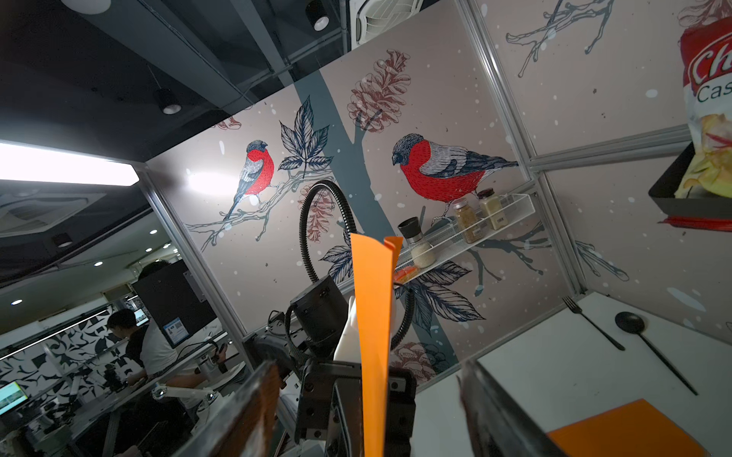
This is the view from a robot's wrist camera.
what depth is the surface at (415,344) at The distance from the camera to the surface at (415,344) is 0.86 m.
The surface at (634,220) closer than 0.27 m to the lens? no
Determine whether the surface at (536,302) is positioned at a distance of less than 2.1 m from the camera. yes
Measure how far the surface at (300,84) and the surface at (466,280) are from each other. In the real scene, the surface at (300,84) and the surface at (466,280) are separated by 0.77 m, point to point.
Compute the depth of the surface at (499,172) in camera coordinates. The surface at (499,172) lies at roughly 0.82 m from the camera.
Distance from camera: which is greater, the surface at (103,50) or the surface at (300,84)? Of the surface at (103,50) and the surface at (300,84), the one farther from the camera is the surface at (103,50).
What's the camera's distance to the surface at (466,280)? Along the camera's viewing axis, the surface at (466,280) is 0.85 m out.
